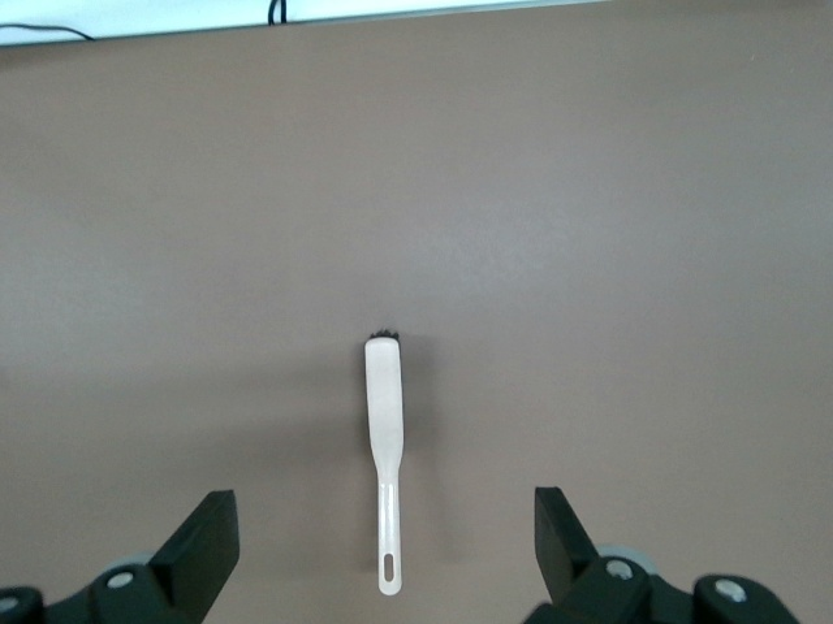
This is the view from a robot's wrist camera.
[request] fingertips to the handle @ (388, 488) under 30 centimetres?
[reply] Nope.
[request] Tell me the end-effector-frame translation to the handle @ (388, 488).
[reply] 2.1 centimetres left, 18.4 centimetres down and 38.7 centimetres forward.
